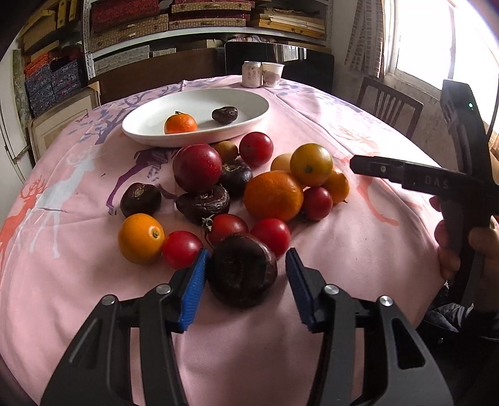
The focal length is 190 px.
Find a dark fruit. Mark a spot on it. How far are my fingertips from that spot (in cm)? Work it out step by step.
Where the fingertips would meet: at (246, 255), depth ≈ 13.1 cm
Dark fruit: at (241, 267), depth ≈ 10.2 cm
Forward = object depth − fingertip depth = 10.2 − 13.1 = -2.9 cm
Right of the fingertips ≈ -0.2 cm
Down from the fingertips ≈ -0.1 cm
Total distance = √(forward² + right² + down²) = √((-2.9)² + (-0.2)² + (-0.1)²) = 2.9 cm
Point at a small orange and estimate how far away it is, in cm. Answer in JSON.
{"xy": [141, 236], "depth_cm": 11.2}
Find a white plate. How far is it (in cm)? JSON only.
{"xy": [144, 124], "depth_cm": 28.8}
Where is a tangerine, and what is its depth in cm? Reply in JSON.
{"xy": [179, 123], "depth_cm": 21.8}
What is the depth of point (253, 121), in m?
0.237
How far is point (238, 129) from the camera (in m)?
0.231
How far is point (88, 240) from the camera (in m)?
0.138
